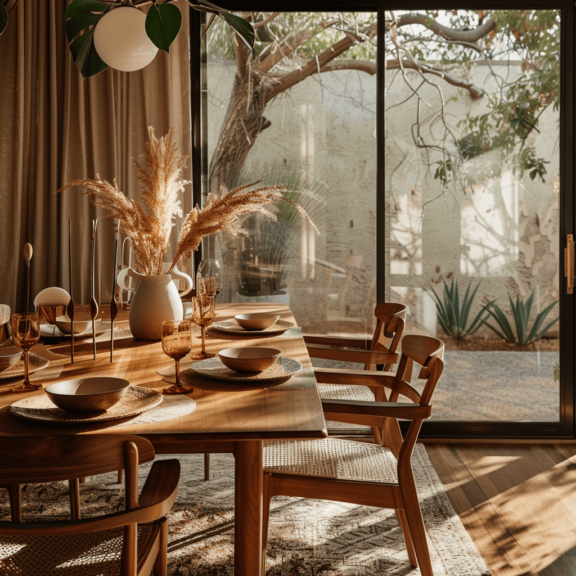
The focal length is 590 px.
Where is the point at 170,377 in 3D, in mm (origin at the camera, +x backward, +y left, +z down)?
(-1562, 311, 237)

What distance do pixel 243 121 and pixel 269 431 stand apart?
2632mm

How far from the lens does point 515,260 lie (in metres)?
3.46

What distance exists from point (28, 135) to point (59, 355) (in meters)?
1.87

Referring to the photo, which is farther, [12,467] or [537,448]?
[537,448]

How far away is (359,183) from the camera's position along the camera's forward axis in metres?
3.45

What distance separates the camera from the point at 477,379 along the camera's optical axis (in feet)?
11.5

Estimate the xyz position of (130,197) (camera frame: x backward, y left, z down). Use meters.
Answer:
(-3.29, 0.88, -0.51)

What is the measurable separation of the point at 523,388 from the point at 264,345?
2106 millimetres

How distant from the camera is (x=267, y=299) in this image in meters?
3.50

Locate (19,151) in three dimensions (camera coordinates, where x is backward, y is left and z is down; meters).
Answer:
(-3.21, 1.46, -0.74)

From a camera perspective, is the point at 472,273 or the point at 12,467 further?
the point at 472,273

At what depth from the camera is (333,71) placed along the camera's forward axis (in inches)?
134

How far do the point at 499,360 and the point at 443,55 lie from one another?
5.92 feet

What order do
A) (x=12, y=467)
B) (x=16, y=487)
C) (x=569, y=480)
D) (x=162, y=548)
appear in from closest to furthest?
(x=12, y=467)
(x=162, y=548)
(x=16, y=487)
(x=569, y=480)

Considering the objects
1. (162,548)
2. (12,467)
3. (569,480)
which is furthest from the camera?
(569,480)

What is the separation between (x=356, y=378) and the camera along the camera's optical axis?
75.9 inches

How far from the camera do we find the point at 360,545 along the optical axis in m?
2.16

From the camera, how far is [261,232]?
349 cm

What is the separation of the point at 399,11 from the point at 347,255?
1421mm

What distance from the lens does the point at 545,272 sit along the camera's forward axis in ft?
11.3

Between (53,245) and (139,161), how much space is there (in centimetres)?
67
